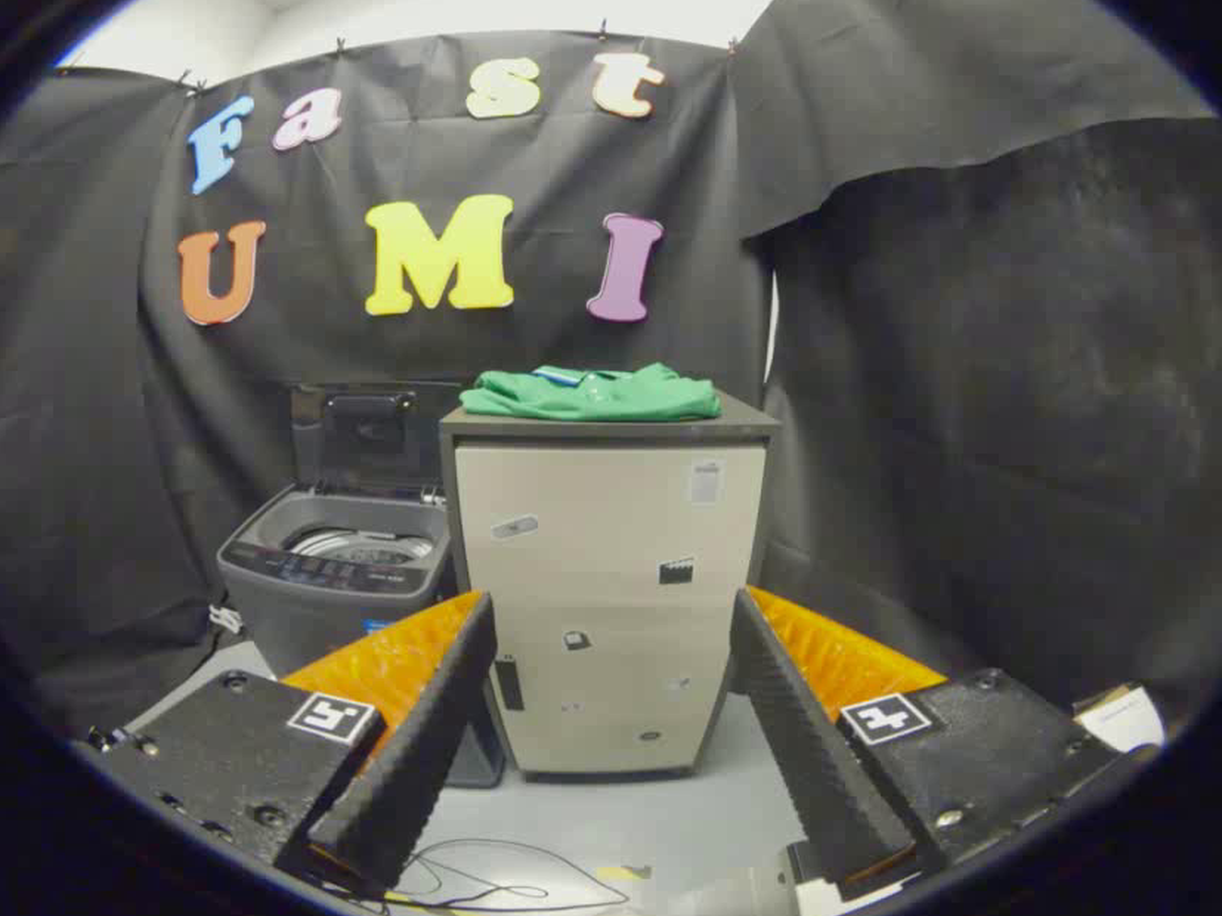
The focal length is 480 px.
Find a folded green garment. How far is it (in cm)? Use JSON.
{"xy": [593, 395], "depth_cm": 59.0}
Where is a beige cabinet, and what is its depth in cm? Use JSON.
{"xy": [609, 584], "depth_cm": 56.3}
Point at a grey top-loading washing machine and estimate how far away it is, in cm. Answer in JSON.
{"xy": [336, 569], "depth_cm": 53.4}
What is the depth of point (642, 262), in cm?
109.3
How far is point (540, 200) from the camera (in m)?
1.015
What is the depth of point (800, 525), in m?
1.018
